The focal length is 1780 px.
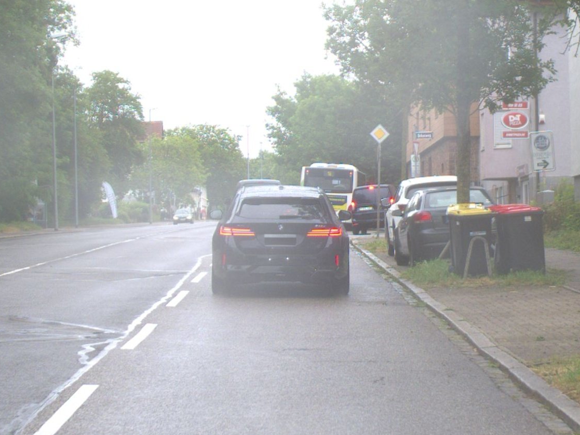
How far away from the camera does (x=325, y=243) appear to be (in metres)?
23.4

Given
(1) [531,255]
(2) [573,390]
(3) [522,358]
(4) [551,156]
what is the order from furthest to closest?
(4) [551,156]
(1) [531,255]
(3) [522,358]
(2) [573,390]

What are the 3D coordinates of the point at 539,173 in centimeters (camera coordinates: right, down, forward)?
(897, -156, 6381)

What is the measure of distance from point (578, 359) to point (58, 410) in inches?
188

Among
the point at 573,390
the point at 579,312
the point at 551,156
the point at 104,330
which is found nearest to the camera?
the point at 573,390

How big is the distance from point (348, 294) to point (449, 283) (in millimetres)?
2690

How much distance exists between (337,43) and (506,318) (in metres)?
31.1

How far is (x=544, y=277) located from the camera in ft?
84.1

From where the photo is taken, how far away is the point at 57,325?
1916 centimetres

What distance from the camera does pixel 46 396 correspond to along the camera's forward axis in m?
12.9

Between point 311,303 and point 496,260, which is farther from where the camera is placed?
point 496,260

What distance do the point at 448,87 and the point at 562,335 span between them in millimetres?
10939

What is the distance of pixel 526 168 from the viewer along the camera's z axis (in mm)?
66416

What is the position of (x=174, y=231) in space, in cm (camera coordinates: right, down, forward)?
(-152, 18, 2337)

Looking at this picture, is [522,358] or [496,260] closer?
[522,358]

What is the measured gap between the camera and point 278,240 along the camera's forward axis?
23.3 m

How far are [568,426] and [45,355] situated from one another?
6115 mm

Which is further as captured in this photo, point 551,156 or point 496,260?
point 551,156

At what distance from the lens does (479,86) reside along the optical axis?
27946mm

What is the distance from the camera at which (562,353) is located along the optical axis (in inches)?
618

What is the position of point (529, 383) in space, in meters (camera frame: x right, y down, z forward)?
(1.86, 1.28, 13.82)

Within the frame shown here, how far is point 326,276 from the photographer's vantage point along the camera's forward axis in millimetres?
23331

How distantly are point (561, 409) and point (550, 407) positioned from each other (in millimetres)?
423
